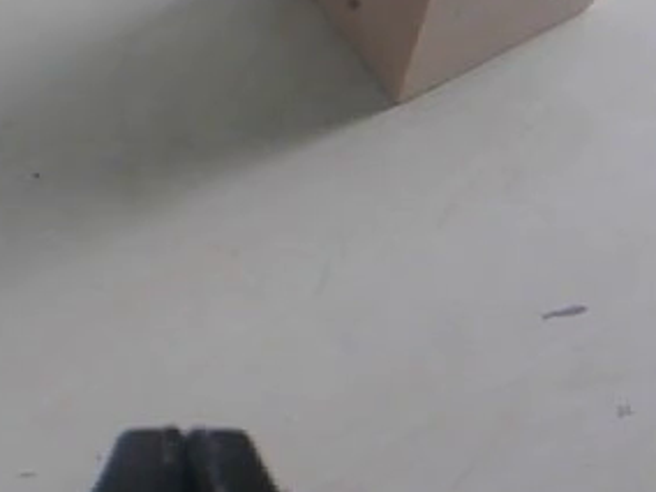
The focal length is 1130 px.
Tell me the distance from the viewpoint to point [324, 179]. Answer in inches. approximately 14.2 in
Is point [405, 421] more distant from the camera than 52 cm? no
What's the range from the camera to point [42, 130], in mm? approximately 357 mm
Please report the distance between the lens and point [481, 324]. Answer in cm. approximately 34.4 cm
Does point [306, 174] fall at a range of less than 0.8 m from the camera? yes
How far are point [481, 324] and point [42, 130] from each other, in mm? approximately 149 mm
